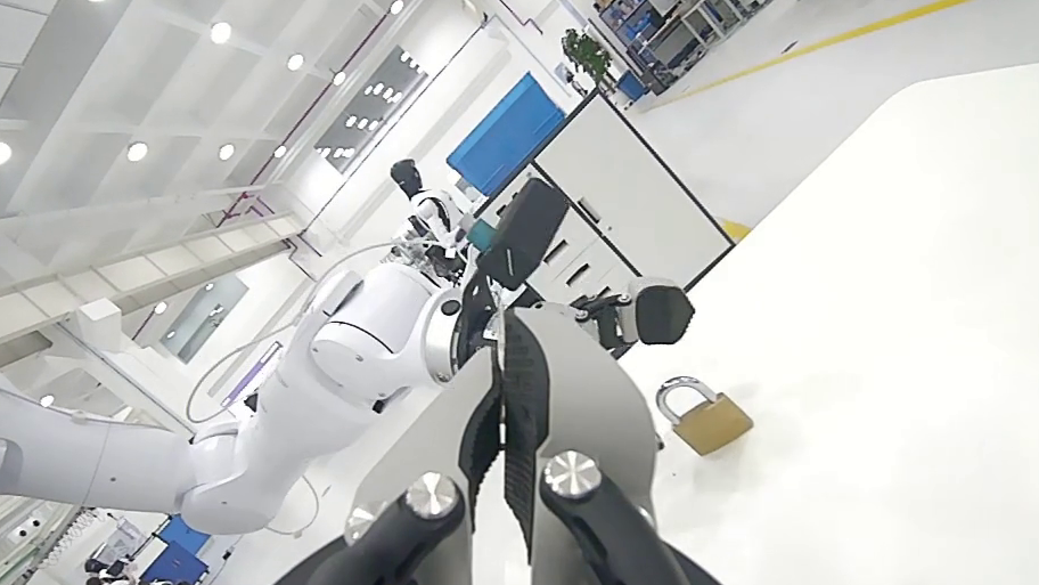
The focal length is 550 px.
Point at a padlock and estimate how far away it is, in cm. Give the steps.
Position in the image: (704, 415)
Endpoints: (677, 435), (720, 392)
Size in pixels = sqrt((720 - 677)^2 + (435 - 392)^2) = 61 px
Physical size ≈ 4.2 cm
Distance from the camera = focal length * physical size / size in pixels = 550 * 4.2 / 61 = 37.9 cm
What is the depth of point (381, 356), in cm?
41.6
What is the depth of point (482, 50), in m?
6.07
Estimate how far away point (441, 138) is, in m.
6.25
